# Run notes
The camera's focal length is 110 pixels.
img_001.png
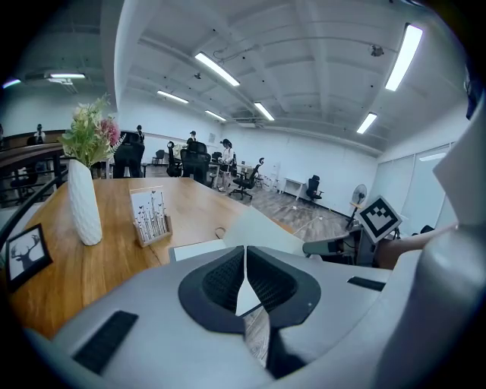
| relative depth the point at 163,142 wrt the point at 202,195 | 3.55 m. |
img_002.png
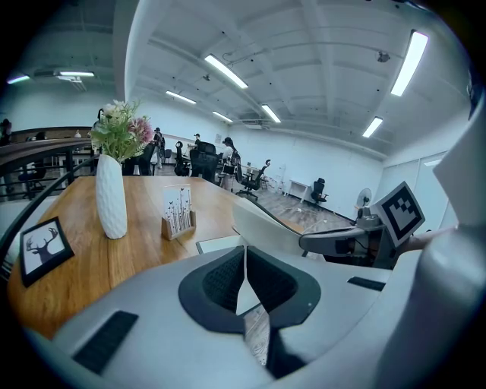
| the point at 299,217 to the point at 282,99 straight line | 4.02 m. |
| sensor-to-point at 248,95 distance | 3.41 m. |
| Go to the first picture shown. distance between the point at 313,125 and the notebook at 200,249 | 5.48 m. |
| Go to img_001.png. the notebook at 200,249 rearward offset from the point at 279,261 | 0.21 m. |
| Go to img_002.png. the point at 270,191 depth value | 5.05 m. |
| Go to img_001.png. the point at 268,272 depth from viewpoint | 0.07 m. |
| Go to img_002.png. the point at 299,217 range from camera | 2.82 m. |
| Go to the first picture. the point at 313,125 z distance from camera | 3.85 m. |
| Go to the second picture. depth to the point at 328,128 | 3.63 m. |
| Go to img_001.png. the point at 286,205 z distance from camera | 3.49 m. |
